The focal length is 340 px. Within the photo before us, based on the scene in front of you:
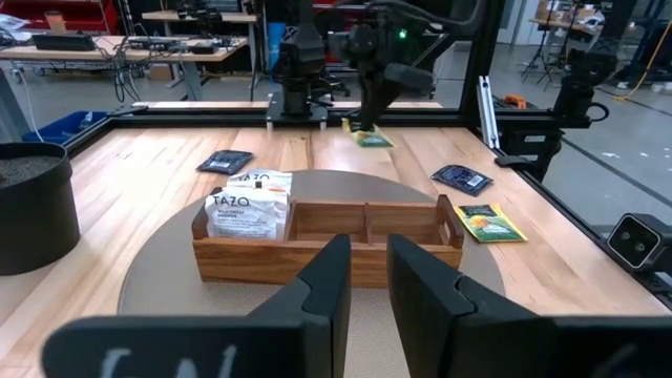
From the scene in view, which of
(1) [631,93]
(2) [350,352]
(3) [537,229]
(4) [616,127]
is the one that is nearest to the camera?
(2) [350,352]

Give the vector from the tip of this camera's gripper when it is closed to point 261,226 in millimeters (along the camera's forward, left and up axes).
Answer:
(205, 81, -13)

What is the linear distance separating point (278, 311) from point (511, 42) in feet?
18.20

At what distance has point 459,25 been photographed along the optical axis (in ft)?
1.35

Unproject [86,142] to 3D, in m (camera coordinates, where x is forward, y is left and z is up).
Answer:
(0.593, 0.445, 0.088)

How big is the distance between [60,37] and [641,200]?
3.49 meters

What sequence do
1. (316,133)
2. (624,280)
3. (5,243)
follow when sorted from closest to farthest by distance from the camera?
(5,243) → (624,280) → (316,133)

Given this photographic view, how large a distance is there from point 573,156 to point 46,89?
479.9 centimetres

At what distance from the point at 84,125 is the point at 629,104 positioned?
5.54m

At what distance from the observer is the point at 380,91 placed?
48.0 cm

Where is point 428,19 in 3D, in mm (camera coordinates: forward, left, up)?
(417, -111, 213)

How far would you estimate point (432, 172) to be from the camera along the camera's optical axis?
1.765 feet

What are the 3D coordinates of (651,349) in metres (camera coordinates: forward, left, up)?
(0.035, -0.033, -0.016)

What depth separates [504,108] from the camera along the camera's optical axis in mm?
768

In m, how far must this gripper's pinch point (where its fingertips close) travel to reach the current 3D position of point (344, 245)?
0.02

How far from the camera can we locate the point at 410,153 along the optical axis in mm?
601

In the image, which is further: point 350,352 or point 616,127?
point 616,127

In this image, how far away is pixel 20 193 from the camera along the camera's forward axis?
297 mm

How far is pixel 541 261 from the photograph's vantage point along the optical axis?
0.36 m

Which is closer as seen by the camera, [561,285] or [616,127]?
[561,285]

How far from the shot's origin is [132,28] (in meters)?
3.57

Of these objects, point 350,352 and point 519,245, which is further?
point 519,245

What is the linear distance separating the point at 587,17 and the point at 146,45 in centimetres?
442.3

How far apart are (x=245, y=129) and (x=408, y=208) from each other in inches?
17.26

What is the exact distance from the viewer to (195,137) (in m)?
0.64

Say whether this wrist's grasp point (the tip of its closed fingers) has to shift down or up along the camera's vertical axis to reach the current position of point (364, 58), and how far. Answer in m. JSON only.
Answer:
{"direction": "up", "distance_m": 0.199}

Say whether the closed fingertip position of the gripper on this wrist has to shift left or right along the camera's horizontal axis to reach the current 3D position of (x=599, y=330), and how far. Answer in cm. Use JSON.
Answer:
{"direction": "right", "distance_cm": 1.7}
